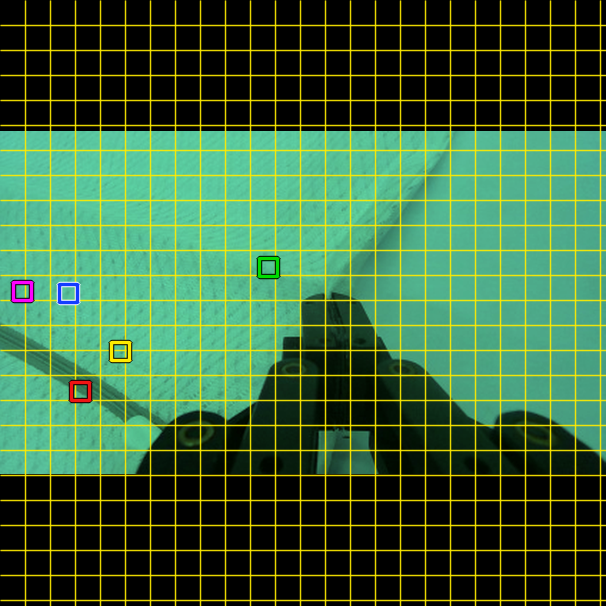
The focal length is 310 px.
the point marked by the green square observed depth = 13.6 cm
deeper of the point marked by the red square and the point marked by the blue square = The point marked by the blue square
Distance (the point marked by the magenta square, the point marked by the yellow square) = 7.9 cm
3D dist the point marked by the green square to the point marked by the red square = 9.4 cm
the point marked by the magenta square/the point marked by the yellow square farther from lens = The point marked by the magenta square
